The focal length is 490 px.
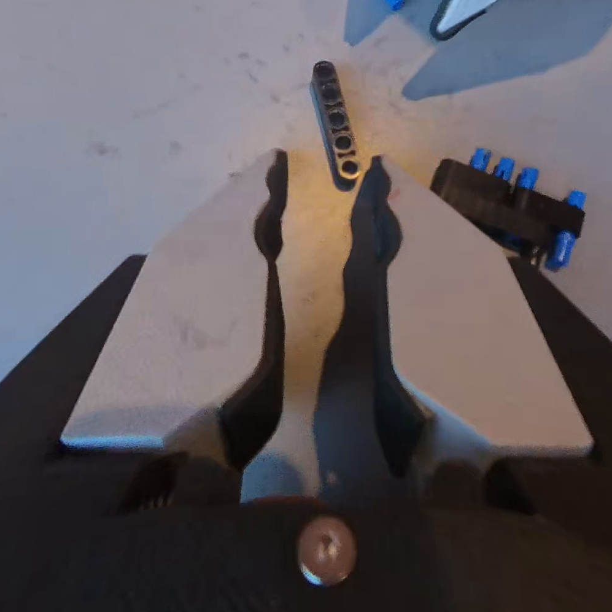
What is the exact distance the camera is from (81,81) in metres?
0.149

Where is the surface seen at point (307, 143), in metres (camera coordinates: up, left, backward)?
(0.053, -0.001, -0.150)

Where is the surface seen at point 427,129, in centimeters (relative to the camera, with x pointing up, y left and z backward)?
(5.9, -4.0, -15.1)

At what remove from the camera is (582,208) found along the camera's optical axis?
0.151 meters

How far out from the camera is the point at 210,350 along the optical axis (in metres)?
0.080

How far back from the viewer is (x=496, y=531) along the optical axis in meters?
0.056

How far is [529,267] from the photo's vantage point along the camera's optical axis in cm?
9.0

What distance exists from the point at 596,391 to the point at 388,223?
1.92 inches

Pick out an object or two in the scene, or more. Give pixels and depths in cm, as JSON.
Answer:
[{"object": "black beam", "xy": [335, 124], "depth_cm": 14.7}]

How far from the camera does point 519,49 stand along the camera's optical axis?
0.153 meters

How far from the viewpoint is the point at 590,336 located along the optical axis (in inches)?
3.08

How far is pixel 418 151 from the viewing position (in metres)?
0.151
